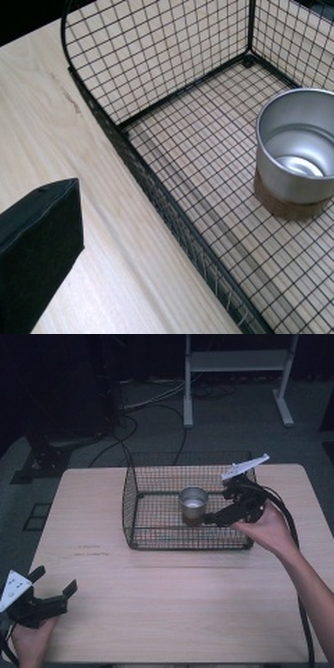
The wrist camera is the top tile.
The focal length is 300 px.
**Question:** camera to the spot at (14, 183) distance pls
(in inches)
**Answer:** 13.2 in

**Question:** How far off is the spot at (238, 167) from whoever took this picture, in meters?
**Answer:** 0.296 m

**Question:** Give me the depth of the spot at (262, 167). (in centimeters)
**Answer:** 21.7 cm

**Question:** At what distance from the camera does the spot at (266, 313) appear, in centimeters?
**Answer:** 22.7 cm

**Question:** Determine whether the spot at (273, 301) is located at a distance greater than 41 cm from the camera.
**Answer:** No

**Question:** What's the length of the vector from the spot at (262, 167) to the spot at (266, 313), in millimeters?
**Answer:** 114 mm

